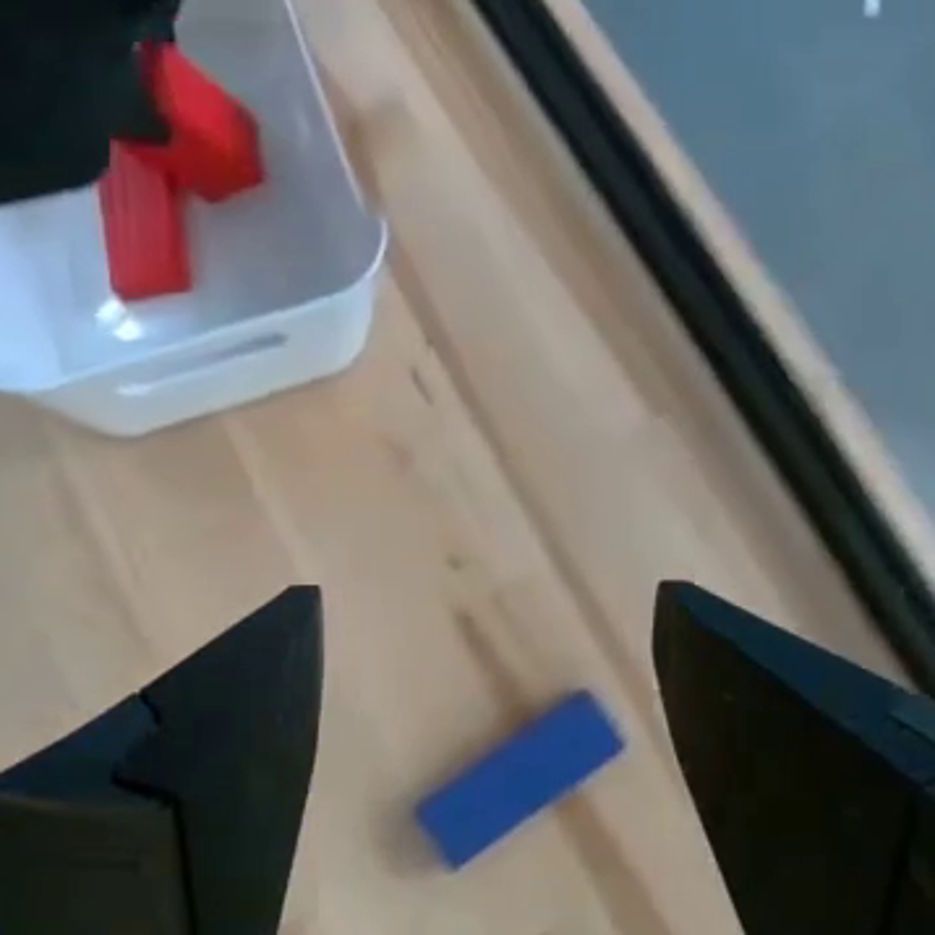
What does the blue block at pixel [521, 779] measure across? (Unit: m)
0.026 m.
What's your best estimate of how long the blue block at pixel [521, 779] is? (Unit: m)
0.073 m.
